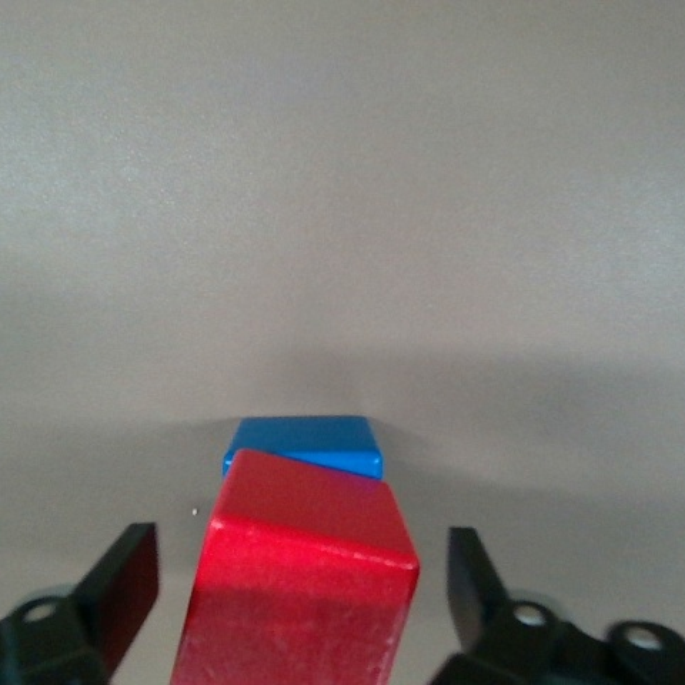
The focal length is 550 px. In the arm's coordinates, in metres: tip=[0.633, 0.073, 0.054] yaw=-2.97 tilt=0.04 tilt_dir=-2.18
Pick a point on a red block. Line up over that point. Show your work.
Red block: at (310, 567)
Spot straight below the gripper: (308, 545)
Offset right in the image ≈ 0.001 m
Offset up in the image ≈ 0.014 m (as if seen from straight overhead; perspective puts the point's pixel below the landing spot)
Image right, in the arm's axes = (cos(yaw), sin(yaw)) = (cos(-2.97), sin(-2.97)) = (-0.985, -0.171)
Image up, in the arm's axes = (-sin(yaw), cos(yaw)) = (0.171, -0.985)
Move = offset right × image right + offset up × image up = 0.001 × (-0.985, -0.171) + 0.014 × (0.171, -0.985) = (0.001, -0.014) m
Goal = tip + move = (0.633, 0.073) + (0.001, -0.014) = (0.634, 0.059) m
Distance to move = √(0.001² + (-0.014)²) = 0.014 m
Lined up to begin with (within 0.02 m)? 0.014 < 0.02, so yes
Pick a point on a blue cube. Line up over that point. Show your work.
Blue cube: at (338, 443)
Spot straight below the gripper: (308, 545)
Offset right in the image ≈ 0.010 m
Offset up in the image ≈ 0.026 m
Image right, in the arm's axes = (cos(yaw), sin(yaw)) = (cos(-2.97), sin(-2.97)) = (-0.985, -0.171)
Image up, in the arm's axes = (-sin(yaw), cos(yaw)) = (0.171, -0.985)
Move = offset right × image right + offset up × image up = 0.010 × (-0.985, -0.171) + 0.026 × (0.171, -0.985) = (-0.005, -0.027) m
Goal = tip + move = (0.633, 0.073) + (-0.005, -0.027) = (0.628, 0.046) m
Distance to move = √((-0.005)² + (-0.027)²) = 0.027 m
Lined up to begin with (within 0.02 m)? 0.027 ≥ 0.02, so no
